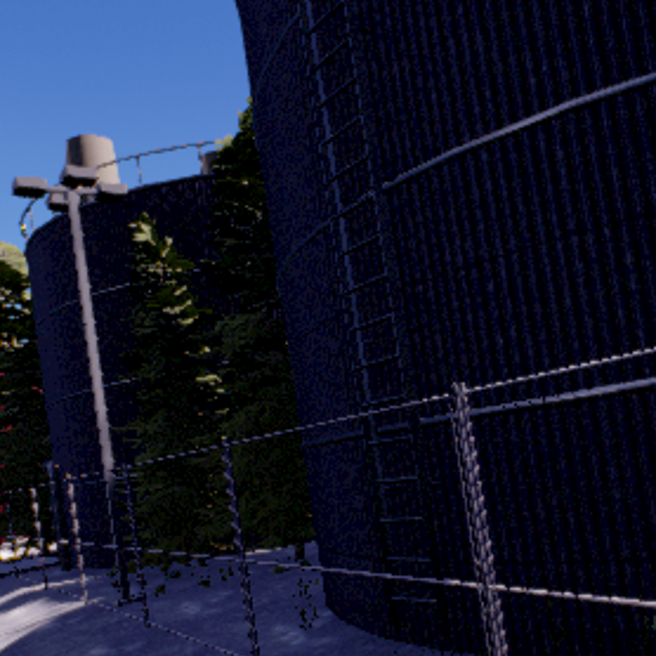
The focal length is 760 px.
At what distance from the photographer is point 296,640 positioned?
1131 cm

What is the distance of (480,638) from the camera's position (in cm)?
879

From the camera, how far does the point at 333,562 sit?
12.2 m

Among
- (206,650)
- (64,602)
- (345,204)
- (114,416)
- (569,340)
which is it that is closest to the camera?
(569,340)

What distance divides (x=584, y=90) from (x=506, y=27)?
4.21 feet

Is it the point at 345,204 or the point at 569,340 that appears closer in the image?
the point at 569,340

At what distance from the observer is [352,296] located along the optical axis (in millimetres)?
10216

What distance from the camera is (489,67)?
28.9ft

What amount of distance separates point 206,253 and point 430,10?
671 inches

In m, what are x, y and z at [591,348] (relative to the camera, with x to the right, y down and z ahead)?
(2.87, 0.23, 7.83)

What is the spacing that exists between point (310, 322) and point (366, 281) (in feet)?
8.43

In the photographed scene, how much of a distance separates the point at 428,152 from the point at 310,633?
7.43 m

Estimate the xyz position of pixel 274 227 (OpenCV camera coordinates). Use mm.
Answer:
(-827, -1722, 14011)

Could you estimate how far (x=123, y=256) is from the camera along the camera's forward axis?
2648cm

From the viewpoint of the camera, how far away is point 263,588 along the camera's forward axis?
16.6 metres

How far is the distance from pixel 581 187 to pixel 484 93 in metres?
1.73

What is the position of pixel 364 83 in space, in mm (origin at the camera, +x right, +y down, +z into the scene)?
(548, -3030, 9881)

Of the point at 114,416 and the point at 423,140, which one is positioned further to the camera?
the point at 114,416

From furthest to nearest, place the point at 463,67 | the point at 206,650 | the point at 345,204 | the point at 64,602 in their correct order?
the point at 64,602 → the point at 206,650 → the point at 345,204 → the point at 463,67

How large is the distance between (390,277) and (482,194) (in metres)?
1.51

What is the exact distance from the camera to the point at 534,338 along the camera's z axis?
8299mm

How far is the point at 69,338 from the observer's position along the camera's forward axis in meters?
27.9
